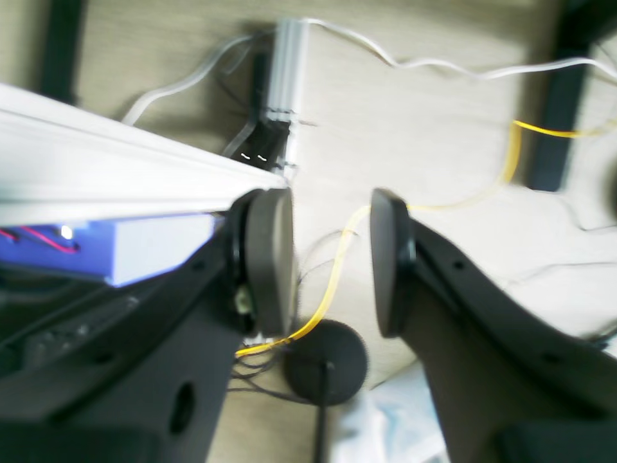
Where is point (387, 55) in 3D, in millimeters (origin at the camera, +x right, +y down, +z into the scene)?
(171, -380, 752)

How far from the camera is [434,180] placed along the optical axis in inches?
30.33

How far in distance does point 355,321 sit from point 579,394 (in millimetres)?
802

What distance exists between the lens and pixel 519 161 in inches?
29.62

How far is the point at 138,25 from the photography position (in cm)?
79.2

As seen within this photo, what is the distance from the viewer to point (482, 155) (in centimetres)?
75.9

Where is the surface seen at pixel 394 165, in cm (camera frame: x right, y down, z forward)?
(19.3, -14.6, 77.4)

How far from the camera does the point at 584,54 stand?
0.724 meters

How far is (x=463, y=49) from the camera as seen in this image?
2.435 feet

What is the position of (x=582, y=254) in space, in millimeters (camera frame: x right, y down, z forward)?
(625, 52, 764)

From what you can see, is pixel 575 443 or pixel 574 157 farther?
pixel 574 157

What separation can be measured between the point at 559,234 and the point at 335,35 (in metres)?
0.665

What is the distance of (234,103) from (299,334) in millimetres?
544

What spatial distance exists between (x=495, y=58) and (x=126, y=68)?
81.1 cm

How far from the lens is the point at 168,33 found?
2.588ft

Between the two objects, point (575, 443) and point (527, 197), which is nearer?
point (575, 443)

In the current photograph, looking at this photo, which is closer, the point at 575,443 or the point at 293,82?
the point at 575,443

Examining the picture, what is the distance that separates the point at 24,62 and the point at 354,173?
0.788m

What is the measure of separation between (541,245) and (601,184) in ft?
0.633

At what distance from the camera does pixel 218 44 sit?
0.782 metres

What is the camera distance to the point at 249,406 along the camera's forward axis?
2.850ft
